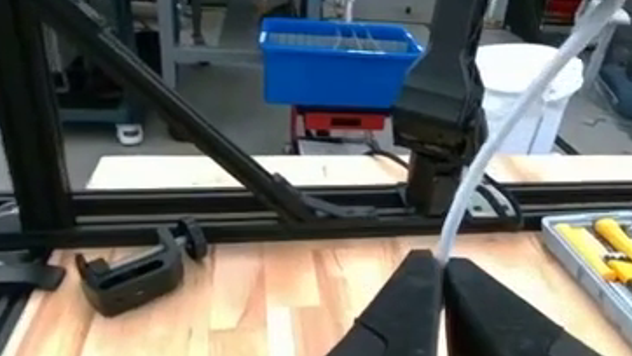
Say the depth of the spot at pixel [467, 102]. Roughly 50.6 cm.
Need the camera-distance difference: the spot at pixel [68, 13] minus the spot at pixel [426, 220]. Roughly -12.0 cm.
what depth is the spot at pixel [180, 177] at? Roughly 64.5 cm.
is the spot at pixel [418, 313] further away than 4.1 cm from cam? Yes.
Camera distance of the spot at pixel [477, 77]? Roughly 51.4 cm.
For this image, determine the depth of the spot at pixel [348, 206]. Roughly 59.5 cm.
